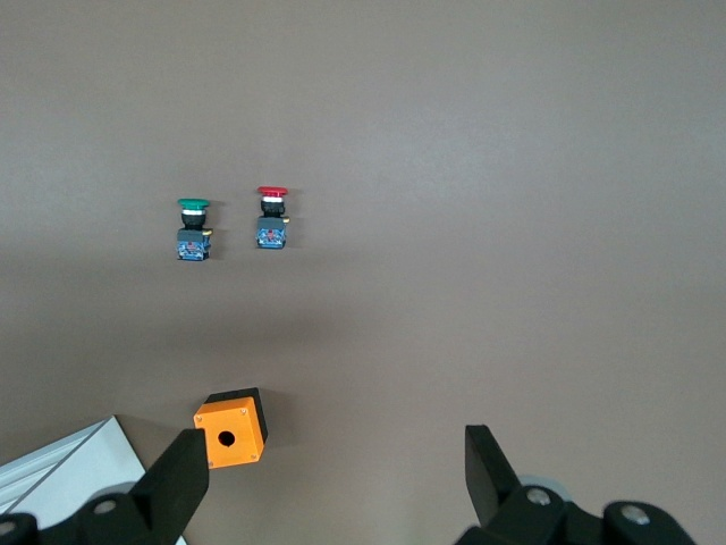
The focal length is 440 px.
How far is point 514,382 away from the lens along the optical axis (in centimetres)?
63.1

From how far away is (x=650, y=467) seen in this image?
65.8 cm

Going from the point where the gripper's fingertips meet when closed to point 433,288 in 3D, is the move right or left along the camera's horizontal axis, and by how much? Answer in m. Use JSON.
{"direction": "right", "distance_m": 0.105}

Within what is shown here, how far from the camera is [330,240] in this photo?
59.2 centimetres

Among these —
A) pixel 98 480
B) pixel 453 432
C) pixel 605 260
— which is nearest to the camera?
pixel 98 480

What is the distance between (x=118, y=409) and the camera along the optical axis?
626 millimetres

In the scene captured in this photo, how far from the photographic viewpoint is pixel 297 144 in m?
0.570

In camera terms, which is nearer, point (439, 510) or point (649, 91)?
point (649, 91)

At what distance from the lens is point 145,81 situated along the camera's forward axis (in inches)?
21.75

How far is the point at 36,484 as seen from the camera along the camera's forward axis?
463mm

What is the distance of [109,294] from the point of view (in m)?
0.599

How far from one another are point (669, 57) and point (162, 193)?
2.231ft

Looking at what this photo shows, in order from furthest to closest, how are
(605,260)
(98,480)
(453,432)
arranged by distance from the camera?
(453,432) > (605,260) > (98,480)

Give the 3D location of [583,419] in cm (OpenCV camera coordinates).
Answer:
(32.2, 21.4, 64.3)

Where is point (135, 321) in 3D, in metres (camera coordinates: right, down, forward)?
(-0.319, 0.066, 0.606)

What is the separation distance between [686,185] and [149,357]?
0.775m

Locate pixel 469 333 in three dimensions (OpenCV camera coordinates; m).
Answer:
(0.146, 0.083, 0.617)

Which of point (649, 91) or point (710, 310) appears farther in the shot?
point (710, 310)

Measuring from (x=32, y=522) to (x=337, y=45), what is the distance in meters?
0.568

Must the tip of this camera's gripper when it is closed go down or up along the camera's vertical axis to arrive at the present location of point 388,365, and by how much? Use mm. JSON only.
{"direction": "down", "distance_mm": 69}

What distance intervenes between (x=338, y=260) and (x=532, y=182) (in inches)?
11.00

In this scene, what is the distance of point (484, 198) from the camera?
58.6 centimetres

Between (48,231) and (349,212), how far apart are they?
405mm

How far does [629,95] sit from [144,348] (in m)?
0.735

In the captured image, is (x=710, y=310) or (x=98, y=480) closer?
(x=98, y=480)

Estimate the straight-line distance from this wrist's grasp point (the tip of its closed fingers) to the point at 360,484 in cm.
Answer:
55.3

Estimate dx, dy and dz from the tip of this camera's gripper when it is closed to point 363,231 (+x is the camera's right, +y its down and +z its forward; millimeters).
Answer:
(8, -118, 427)
